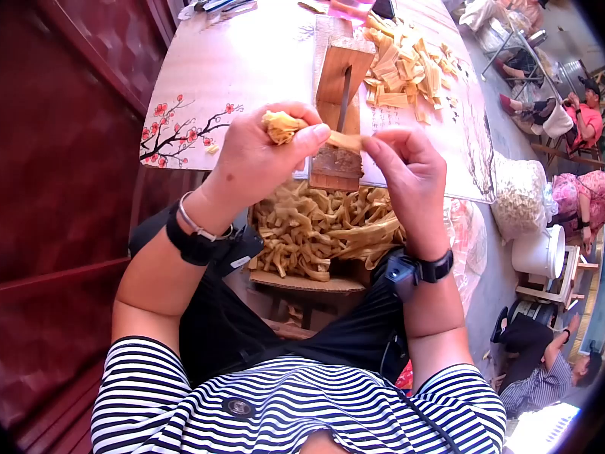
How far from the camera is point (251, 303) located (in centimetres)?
74.7

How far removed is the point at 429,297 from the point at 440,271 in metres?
0.050

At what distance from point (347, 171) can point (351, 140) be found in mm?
42

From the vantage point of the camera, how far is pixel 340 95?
23.7 centimetres

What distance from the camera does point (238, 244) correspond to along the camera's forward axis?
0.245 metres

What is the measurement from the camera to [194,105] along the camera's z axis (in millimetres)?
252

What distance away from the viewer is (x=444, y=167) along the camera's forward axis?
0.195 metres

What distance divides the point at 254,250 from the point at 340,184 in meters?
0.124

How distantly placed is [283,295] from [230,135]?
2.151 ft

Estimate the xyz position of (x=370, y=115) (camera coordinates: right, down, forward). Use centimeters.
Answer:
(9.8, -15.3, 28.7)

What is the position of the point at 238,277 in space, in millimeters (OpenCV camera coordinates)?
(-210, 171, 739)

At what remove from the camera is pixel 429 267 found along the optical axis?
23.9cm

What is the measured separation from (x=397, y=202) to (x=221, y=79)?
0.269 metres

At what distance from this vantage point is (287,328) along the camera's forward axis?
0.482m

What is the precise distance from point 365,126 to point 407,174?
0.121 meters

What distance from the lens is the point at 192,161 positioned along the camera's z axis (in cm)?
25.5

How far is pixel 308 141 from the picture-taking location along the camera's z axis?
7.24 inches

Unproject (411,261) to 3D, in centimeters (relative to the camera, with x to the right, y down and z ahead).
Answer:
(13.3, 4.3, 25.8)
